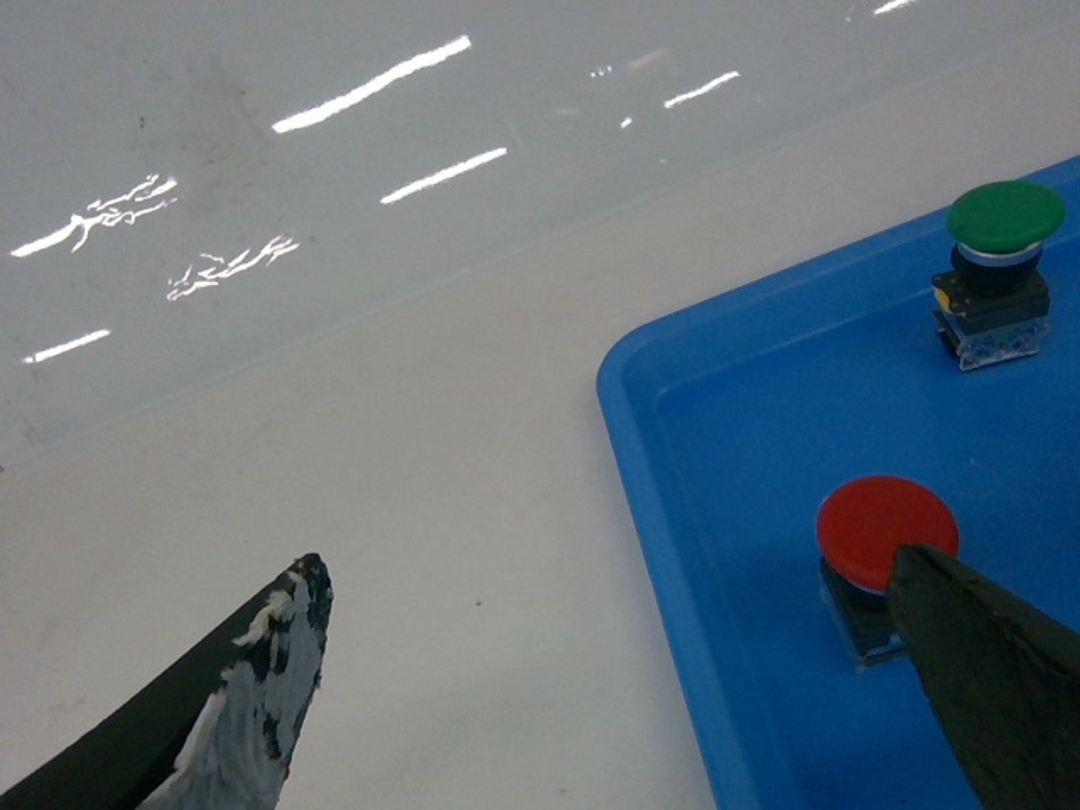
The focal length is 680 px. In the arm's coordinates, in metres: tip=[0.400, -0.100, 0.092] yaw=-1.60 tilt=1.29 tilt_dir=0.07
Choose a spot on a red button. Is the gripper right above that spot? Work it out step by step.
Red button: pixel (874, 515)
Where the gripper would land: below the picture
Offset right in the picture: about 0.054 m
Offset up in the picture: about 0.063 m
Picture right, in the arm's axes = (cos(yaw), sin(yaw)) = (cos(-1.60), sin(-1.60)) = (-0.029, -1.000)
Picture up, in the arm's axes = (-sin(yaw), cos(yaw)) = (1.000, -0.029)
Move = offset right * picture right + offset up * picture up = 0.054 * (-0.029, -1.000) + 0.063 * (1.000, -0.029) = (0.061, -0.056) m
Goal = tip + move = (0.400, -0.100) + (0.061, -0.056) = (0.461, -0.156) m
Length of the move = sqrt(0.061^2 + (-0.056)^2) = 0.083 m
Lined up (within 0.02 m)? 0.083 >= 0.02, so no
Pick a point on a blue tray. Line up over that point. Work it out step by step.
Blue tray: pixel (807, 380)
Where the gripper would land: below the picture
Offset right in the picture: about 0.060 m
Offset up in the picture: about 0.186 m
Picture right, in the arm's axes = (cos(yaw), sin(yaw)) = (cos(-1.60), sin(-1.60)) = (-0.029, -1.000)
Picture up, in the arm's axes = (-sin(yaw), cos(yaw)) = (1.000, -0.029)
Move = offset right * picture right + offset up * picture up = 0.060 * (-0.029, -1.000) + 0.186 * (1.000, -0.029) = (0.184, -0.065) m
Goal = tip + move = (0.400, -0.100) + (0.184, -0.065) = (0.584, -0.165) m
Length of the move = sqrt(0.184^2 + (-0.065)^2) = 0.195 m
Already lined up (within 0.02 m)? 0.195 >= 0.02, so no
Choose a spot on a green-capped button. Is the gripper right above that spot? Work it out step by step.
Green-capped button: pixel (1009, 215)
Where the gripper would land: below the picture
Offset right in the picture: about 0.138 m
Offset up in the picture: about 0.176 m
Picture right, in the arm's axes = (cos(yaw), sin(yaw)) = (cos(-1.60), sin(-1.60)) = (-0.029, -1.000)
Picture up, in the arm's axes = (-sin(yaw), cos(yaw)) = (1.000, -0.029)
Move = offset right * picture right + offset up * picture up = 0.138 * (-0.029, -1.000) + 0.176 * (1.000, -0.029) = (0.172, -0.143) m
Goal = tip + move = (0.400, -0.100) + (0.172, -0.143) = (0.572, -0.243) m
Length of the move = sqrt(0.172^2 + (-0.143)^2) = 0.224 m
Lined up (within 0.02 m)? 0.224 >= 0.02, so no
